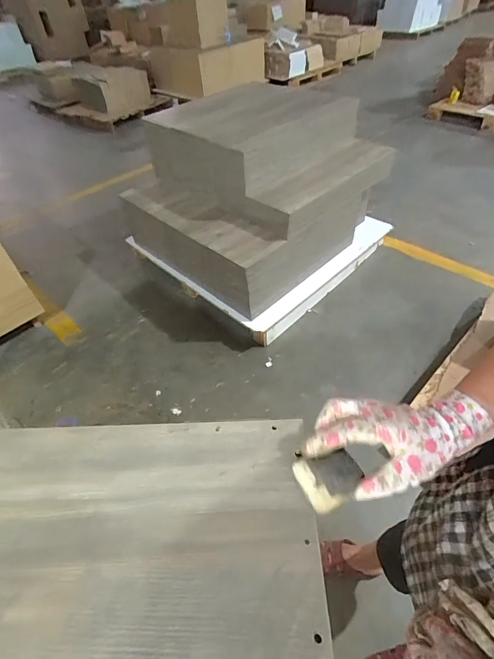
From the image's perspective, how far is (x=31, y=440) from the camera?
38.3cm

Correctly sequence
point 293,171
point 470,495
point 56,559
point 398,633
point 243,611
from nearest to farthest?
point 243,611
point 56,559
point 470,495
point 398,633
point 293,171

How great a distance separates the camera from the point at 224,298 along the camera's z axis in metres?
1.51

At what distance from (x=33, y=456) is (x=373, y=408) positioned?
1.178ft

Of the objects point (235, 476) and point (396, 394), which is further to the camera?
point (396, 394)

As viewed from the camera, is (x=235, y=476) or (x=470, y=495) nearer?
(x=235, y=476)

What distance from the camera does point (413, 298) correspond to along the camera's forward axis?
1685 mm

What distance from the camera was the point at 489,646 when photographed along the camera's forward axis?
0.34 m

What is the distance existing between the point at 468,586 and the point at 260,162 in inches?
53.57

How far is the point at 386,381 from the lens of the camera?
1416 mm

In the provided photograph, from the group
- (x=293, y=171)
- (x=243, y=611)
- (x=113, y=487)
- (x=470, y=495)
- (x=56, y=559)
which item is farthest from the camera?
(x=293, y=171)

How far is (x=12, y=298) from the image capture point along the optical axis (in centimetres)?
144.4

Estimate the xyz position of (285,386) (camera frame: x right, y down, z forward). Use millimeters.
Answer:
(161, 234, 1422)

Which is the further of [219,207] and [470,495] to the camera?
[219,207]

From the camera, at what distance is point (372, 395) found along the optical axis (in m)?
1.41

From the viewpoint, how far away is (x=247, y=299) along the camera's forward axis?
1415mm

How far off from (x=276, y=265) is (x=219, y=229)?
0.30 metres

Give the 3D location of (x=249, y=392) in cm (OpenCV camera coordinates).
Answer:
(1.1, 25.8, 141.6)

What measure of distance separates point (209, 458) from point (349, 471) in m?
0.14

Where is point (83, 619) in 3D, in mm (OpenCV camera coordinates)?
(-132, 233, 277)

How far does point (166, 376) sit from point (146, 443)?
3.686 feet

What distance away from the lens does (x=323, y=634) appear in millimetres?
264

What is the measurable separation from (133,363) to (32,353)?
20.33 inches
